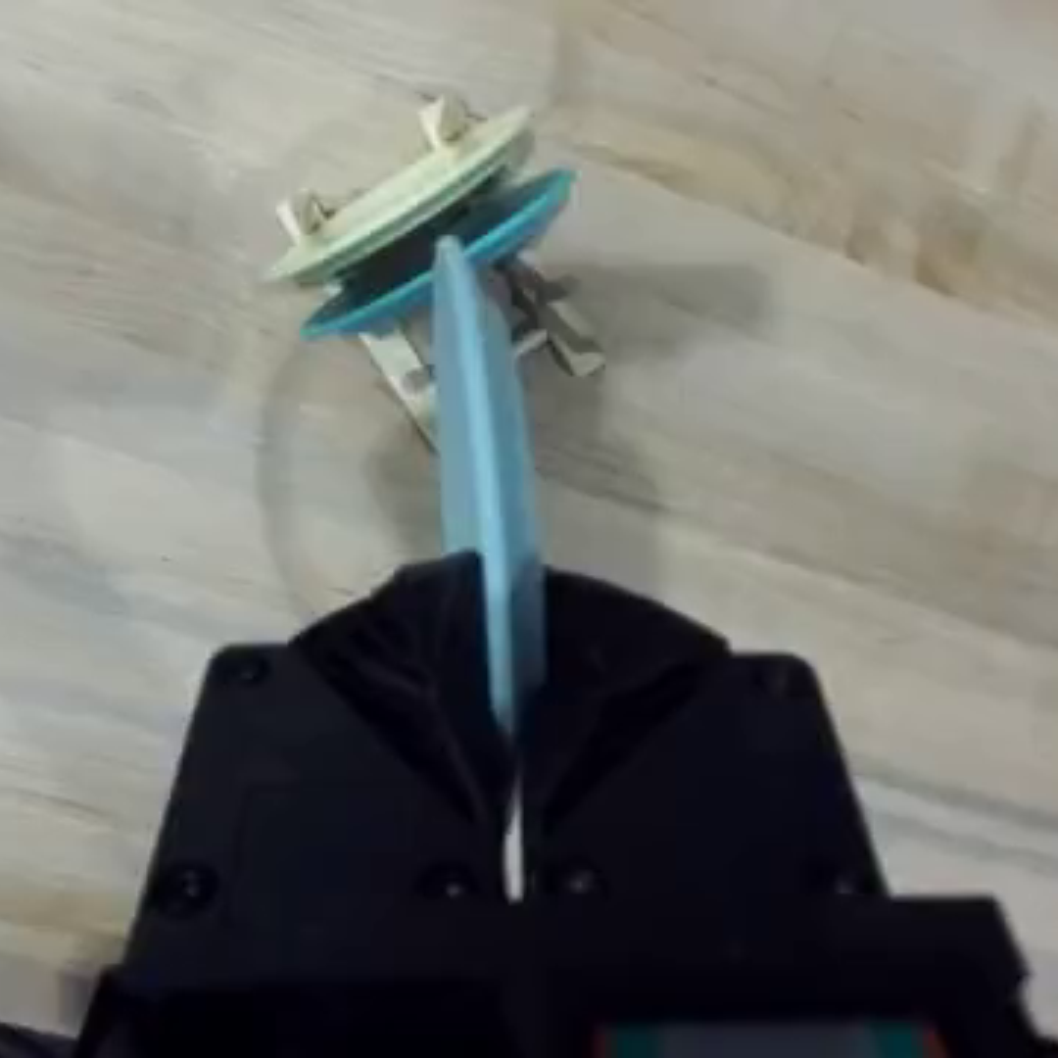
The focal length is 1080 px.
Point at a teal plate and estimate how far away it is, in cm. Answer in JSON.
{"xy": [498, 221], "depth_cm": 35.2}
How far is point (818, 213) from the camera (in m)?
0.472
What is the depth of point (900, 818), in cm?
52.1
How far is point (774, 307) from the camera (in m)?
0.476
